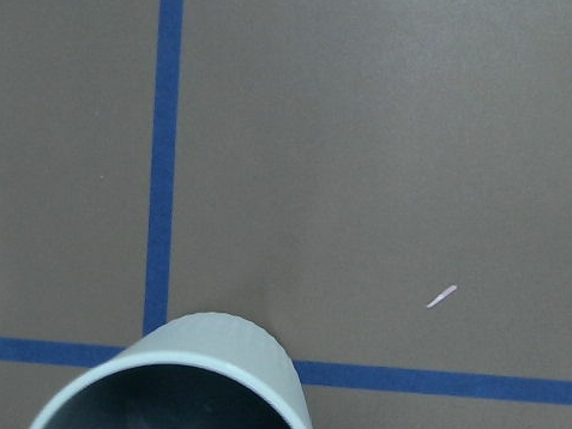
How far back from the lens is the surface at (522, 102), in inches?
9.4 inches
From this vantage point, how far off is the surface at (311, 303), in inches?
9.2 inches
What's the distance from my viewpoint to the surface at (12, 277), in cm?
23.1 centimetres
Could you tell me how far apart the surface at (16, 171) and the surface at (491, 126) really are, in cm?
20.2 centimetres
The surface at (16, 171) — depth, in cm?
23.2 centimetres
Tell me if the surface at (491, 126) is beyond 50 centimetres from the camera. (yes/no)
no
